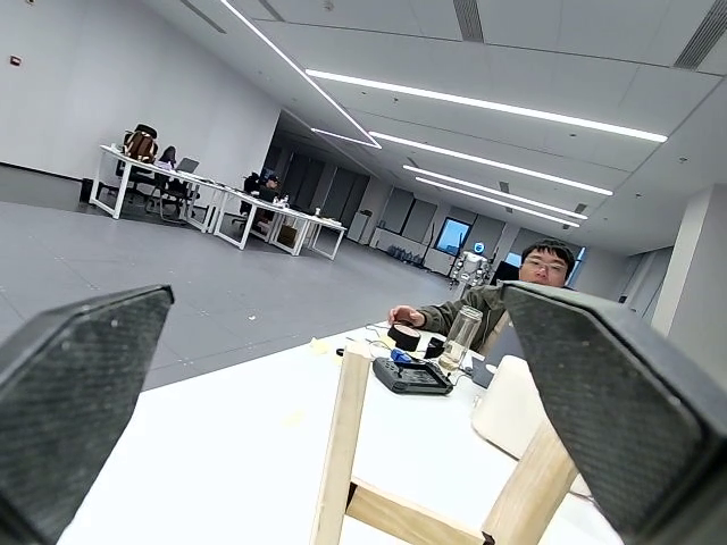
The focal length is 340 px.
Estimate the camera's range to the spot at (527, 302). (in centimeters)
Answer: About 8 centimeters
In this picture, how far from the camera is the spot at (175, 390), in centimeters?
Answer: About 50 centimeters
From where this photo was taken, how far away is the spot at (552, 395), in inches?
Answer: About 3 inches
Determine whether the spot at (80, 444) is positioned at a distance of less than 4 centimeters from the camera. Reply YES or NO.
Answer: NO
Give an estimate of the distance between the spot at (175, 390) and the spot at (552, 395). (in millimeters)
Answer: About 541 millimeters
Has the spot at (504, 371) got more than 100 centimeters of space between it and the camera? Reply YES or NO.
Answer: NO
